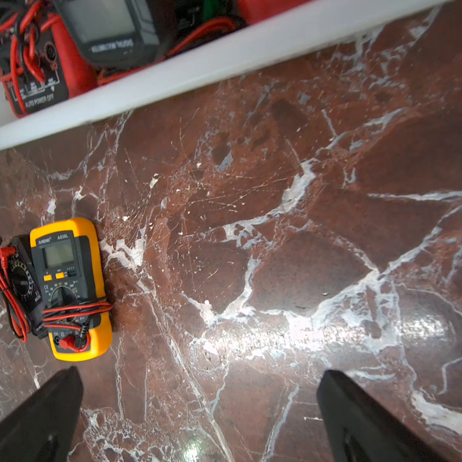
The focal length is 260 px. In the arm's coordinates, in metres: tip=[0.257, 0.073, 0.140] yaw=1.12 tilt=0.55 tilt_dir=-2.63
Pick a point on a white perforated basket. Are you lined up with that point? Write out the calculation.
White perforated basket: at (282, 31)
Spot straight below the gripper: (272, 273)
Offset right in the picture ~ 0.018 m
Offset up in the picture ~ 0.117 m
Picture right, in the arm's axes = (cos(yaw), sin(yaw)) = (cos(1.12), sin(1.12)) = (0.436, 0.900)
Picture up, in the arm's axes = (-sin(yaw), cos(yaw)) = (-0.900, 0.436)
Move = offset right * picture right + offset up * picture up = 0.018 * (0.436, 0.900) + 0.117 * (-0.900, 0.436) = (-0.097, 0.067) m
Goal = tip + move = (0.257, 0.073) + (-0.097, 0.067) = (0.160, 0.140) m
Length of the move = sqrt((-0.097)**2 + 0.067**2) = 0.118 m
Lined up (within 0.02 m)? 0.118 >= 0.02, so no
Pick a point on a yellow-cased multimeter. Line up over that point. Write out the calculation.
Yellow-cased multimeter: at (66, 257)
Spot straight below the gripper: (272, 273)
Offset right in the picture ~ -0.211 m
Offset up in the picture ~ -0.005 m (measured in the arm's xy plane; from this camera angle, the point appears above the landing spot)
Picture right, in the arm's axes = (cos(yaw), sin(yaw)) = (cos(1.12), sin(1.12)) = (0.436, 0.900)
Picture up, in the arm's axes = (-sin(yaw), cos(yaw)) = (-0.900, 0.436)
Move = offset right * picture right + offset up * picture up = -0.211 * (0.436, 0.900) + (-0.005) * (-0.900, 0.436) = (-0.087, -0.192) m
Goal = tip + move = (0.257, 0.073) + (-0.087, -0.192) = (0.170, -0.119) m
Length of the move = sqrt((-0.087)**2 + (-0.192)**2) = 0.211 m
Lined up already (within 0.02 m)? 0.211 >= 0.02, so no
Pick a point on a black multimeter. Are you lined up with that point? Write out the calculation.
Black multimeter: at (123, 32)
Spot straight below the gripper: (272, 273)
Offset right in the picture ~ -0.065 m
Offset up in the picture ~ 0.139 m
Picture right, in the arm's axes = (cos(yaw), sin(yaw)) = (cos(1.12), sin(1.12)) = (0.436, 0.900)
Picture up, in the arm's axes = (-sin(yaw), cos(yaw)) = (-0.900, 0.436)
Move = offset right * picture right + offset up * picture up = -0.065 * (0.436, 0.900) + 0.139 * (-0.900, 0.436) = (-0.153, 0.002) m
Goal = tip + move = (0.257, 0.073) + (-0.153, 0.002) = (0.104, 0.075) m
Length of the move = sqrt((-0.153)**2 + 0.002**2) = 0.153 m
Lined up (within 0.02 m)? 0.153 >= 0.02, so no
